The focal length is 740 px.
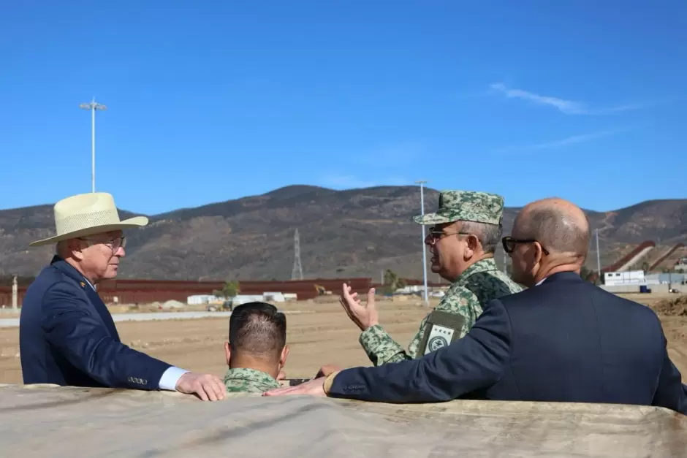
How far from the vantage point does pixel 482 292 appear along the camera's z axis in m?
3.52

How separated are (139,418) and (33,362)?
1.38 metres

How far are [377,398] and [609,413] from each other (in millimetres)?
718

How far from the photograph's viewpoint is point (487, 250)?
3793mm

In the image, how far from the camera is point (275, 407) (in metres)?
2.18

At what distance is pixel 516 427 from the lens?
7.02 ft

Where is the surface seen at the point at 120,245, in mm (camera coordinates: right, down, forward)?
(-1163, 88, 3865)

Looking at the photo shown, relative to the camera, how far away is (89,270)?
3.64m

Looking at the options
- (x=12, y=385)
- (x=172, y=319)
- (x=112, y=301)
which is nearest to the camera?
(x=12, y=385)

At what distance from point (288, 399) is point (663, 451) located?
109 centimetres

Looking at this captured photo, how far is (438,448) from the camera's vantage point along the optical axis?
75.4 inches

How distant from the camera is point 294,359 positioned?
15.4 m

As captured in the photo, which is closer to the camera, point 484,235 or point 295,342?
point 484,235

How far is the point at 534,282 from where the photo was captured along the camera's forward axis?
2.78 m

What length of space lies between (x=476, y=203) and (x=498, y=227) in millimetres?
175

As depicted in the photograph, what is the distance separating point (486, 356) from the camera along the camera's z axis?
237cm

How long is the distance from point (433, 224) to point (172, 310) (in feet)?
140

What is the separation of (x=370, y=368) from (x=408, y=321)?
28012mm

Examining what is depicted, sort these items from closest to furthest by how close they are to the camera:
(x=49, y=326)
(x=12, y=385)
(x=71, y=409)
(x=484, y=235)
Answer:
(x=71, y=409) < (x=12, y=385) < (x=49, y=326) < (x=484, y=235)

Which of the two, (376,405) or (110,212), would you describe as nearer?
(376,405)

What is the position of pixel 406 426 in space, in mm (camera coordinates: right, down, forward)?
(180, 563, 2109)

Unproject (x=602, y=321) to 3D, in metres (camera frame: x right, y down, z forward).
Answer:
(0.85, 0.30, 2.42)

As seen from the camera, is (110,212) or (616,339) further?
(110,212)
